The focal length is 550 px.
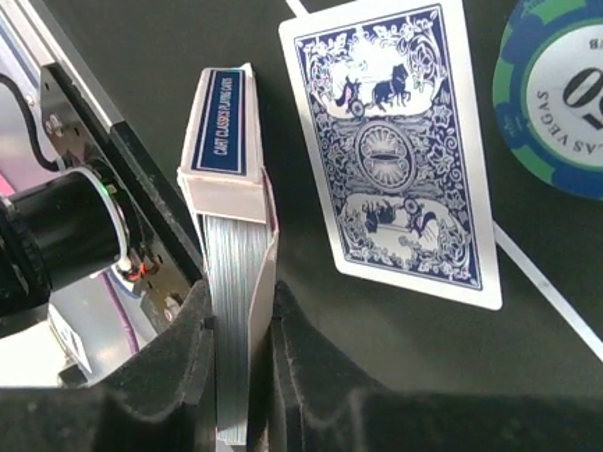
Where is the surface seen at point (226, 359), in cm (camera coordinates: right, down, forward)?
(-1.6, 2.8, 11.2)

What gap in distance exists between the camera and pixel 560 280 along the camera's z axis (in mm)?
138

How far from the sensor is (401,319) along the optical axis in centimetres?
18.7

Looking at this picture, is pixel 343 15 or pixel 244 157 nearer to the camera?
pixel 244 157

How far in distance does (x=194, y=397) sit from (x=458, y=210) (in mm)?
100

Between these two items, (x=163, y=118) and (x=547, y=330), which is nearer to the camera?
(x=547, y=330)

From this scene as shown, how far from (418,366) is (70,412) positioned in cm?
17.1

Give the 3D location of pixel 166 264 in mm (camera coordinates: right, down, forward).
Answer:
(-78, 23, 311)

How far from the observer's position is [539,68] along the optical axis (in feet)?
0.354

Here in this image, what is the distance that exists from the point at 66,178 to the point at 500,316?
0.254 metres

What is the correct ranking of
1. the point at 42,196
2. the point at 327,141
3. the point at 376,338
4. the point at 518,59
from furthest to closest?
the point at 42,196 → the point at 376,338 → the point at 327,141 → the point at 518,59

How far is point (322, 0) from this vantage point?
15.6 cm

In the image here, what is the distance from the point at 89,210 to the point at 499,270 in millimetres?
232

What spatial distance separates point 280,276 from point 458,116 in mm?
115

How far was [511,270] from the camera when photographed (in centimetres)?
14.7

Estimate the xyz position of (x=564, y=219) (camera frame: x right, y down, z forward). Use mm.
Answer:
(60, -2, 131)

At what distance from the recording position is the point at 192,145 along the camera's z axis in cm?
12.9

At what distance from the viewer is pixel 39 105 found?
36.1 cm

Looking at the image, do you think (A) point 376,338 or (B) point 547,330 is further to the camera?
(A) point 376,338

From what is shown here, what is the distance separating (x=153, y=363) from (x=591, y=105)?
0.090 meters

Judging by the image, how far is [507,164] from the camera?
0.445ft

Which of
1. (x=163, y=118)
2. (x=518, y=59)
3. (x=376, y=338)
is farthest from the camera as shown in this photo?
(x=163, y=118)

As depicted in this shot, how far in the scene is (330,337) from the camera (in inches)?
8.83
